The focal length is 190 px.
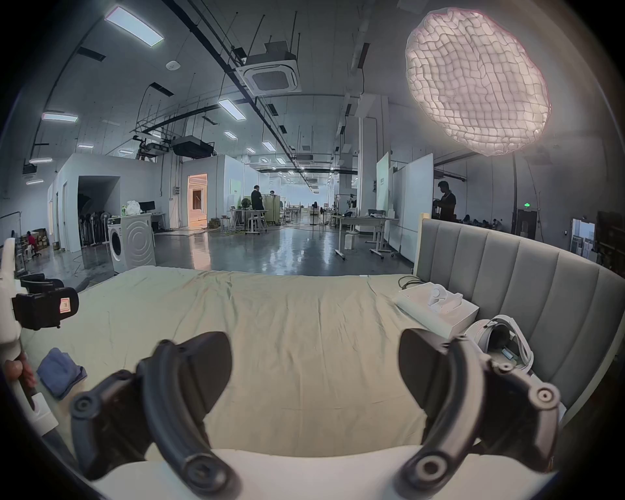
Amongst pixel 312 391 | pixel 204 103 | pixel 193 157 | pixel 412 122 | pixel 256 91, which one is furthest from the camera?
pixel 193 157

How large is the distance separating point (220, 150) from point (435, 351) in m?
8.716

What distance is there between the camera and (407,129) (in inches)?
211.21

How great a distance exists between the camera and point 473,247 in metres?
0.560

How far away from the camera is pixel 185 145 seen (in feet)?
16.023

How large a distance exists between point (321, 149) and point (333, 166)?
1041 mm

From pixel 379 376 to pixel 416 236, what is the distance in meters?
2.905

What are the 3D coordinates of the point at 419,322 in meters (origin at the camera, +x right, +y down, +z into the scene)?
(0.387, 0.260, 0.569)

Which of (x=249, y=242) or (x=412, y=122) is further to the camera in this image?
(x=412, y=122)

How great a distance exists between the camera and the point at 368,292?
83.8 cm

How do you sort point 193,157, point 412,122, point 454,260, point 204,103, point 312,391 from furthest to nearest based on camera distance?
point 193,157 > point 412,122 > point 204,103 > point 454,260 > point 312,391

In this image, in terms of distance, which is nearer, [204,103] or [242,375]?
[242,375]

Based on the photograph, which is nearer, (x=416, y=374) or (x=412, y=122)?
(x=416, y=374)

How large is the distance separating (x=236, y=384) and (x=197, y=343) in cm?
38.3

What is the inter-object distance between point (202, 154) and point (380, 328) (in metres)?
8.170

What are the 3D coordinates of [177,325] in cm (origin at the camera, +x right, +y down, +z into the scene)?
(-45.6, 25.5, 48.9)

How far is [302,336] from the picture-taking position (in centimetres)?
52.5

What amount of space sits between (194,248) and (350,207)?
5278 millimetres

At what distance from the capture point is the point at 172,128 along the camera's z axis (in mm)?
4650

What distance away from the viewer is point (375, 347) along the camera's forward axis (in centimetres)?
47.3

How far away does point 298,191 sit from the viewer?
22.676 ft

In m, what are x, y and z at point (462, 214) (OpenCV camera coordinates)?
(6.216, -1.477, 5.973)

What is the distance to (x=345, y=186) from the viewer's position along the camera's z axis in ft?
22.216
